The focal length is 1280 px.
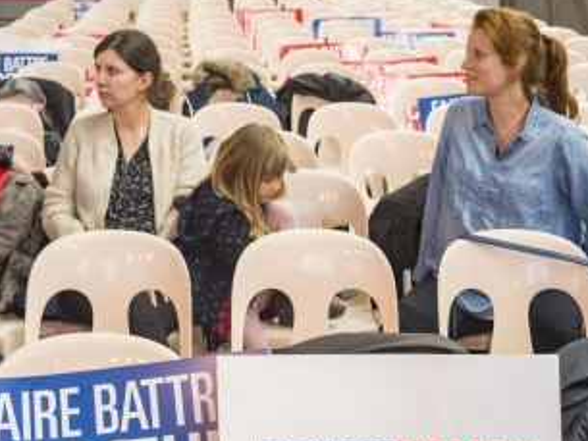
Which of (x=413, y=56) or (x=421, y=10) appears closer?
(x=413, y=56)

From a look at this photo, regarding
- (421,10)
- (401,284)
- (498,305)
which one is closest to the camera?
(498,305)

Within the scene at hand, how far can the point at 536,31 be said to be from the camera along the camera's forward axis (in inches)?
157

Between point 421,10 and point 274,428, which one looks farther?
point 421,10

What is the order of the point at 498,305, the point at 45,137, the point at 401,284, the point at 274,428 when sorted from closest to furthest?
the point at 274,428
the point at 498,305
the point at 401,284
the point at 45,137

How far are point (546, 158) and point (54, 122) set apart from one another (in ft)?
9.31

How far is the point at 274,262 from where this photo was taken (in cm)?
361

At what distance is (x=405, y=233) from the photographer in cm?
438

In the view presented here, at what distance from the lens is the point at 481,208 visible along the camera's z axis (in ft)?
13.1

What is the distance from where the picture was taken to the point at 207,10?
43.3 ft

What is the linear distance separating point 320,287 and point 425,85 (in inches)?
135

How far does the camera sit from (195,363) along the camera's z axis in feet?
7.16

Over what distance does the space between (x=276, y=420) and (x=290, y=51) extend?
6522 mm

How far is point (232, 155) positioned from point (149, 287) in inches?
20.9

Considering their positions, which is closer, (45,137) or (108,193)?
(108,193)

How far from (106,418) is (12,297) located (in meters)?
2.02

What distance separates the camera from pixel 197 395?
2.19m

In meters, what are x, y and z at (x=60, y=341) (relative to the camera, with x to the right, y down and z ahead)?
(-0.49, 0.26, 2.69)

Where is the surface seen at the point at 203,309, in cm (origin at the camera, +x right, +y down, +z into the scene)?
(-27, 27, 387)

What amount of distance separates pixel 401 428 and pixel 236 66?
14.3ft

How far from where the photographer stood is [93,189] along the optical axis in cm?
416

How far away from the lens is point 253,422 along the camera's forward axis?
82.4 inches

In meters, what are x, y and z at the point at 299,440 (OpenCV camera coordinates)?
(0.01, 0.36, 2.10)
